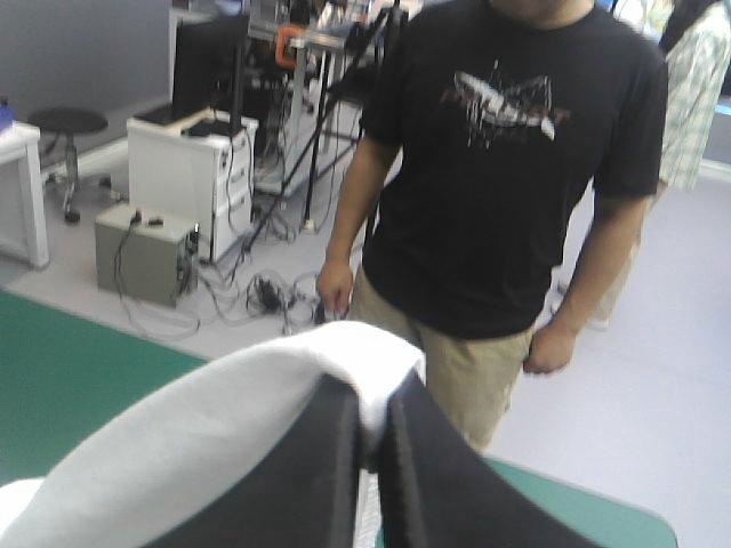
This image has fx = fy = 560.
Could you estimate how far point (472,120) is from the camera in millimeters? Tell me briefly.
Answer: 810 millimeters.
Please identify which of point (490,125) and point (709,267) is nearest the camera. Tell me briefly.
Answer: Closer: point (490,125)
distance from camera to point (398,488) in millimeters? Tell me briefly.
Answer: Roughly 76 millimeters from the viewpoint.
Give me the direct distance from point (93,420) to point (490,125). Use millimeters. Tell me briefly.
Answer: Just about 678 millimeters.
